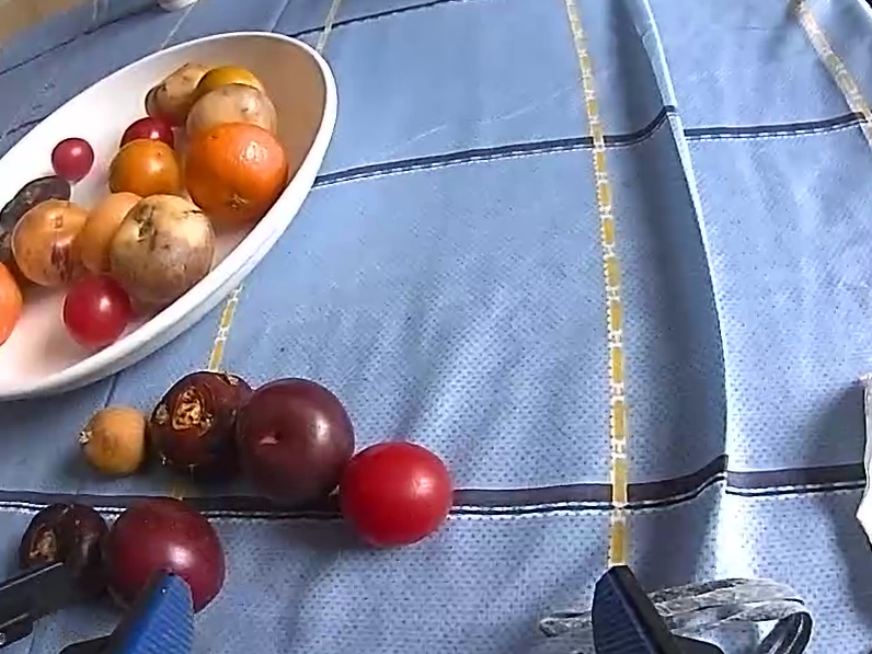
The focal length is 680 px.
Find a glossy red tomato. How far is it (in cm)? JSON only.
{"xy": [394, 492], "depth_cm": 19.0}
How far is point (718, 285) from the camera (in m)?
0.206
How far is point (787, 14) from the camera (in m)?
0.280
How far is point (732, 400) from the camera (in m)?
0.185
